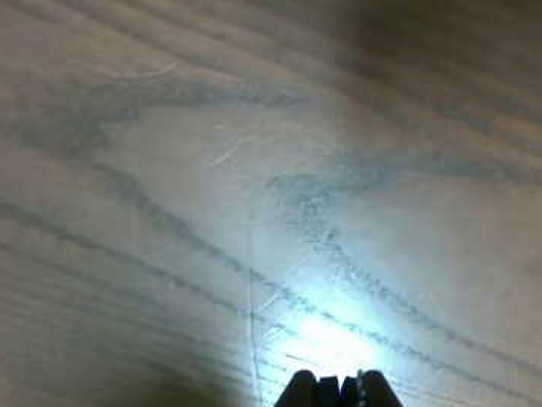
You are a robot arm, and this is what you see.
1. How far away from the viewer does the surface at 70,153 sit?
7.8 inches, roughly.
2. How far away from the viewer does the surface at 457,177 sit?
6.8 inches, roughly.
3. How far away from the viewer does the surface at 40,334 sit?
8.6 inches, roughly.
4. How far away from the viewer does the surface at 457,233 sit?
7.0 inches, roughly.
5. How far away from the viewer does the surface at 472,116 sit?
6.6 inches, roughly.
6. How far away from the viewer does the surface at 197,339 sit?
8.1 inches, roughly.
